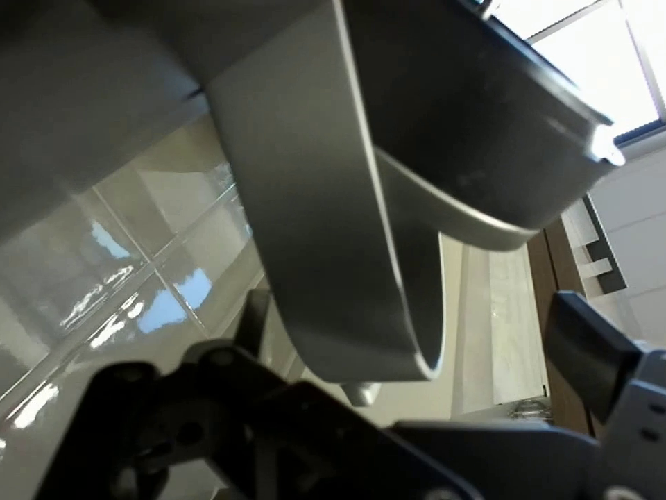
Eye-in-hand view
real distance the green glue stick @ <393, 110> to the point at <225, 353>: Not in this picture
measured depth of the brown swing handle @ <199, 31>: Not in view
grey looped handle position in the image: <316, 230>
